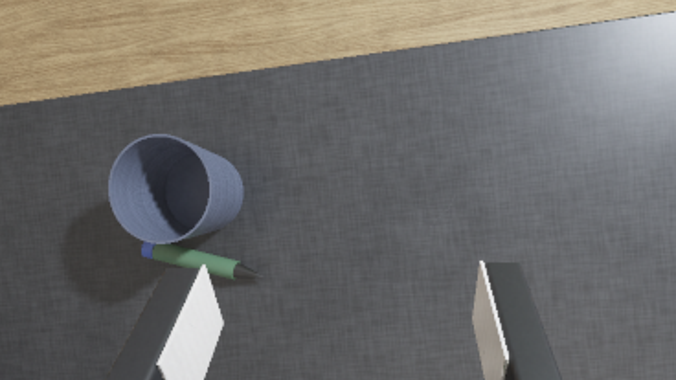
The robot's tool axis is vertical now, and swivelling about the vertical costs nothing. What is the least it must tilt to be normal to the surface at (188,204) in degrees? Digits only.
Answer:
0
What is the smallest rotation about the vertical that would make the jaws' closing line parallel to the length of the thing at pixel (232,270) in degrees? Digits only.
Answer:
14
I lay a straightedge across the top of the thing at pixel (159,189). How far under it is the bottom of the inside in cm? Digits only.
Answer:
7
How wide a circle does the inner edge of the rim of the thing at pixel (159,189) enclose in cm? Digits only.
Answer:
8
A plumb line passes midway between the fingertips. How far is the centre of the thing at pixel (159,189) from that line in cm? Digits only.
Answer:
20
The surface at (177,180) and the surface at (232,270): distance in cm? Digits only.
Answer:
10
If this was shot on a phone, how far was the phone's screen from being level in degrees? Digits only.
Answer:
12
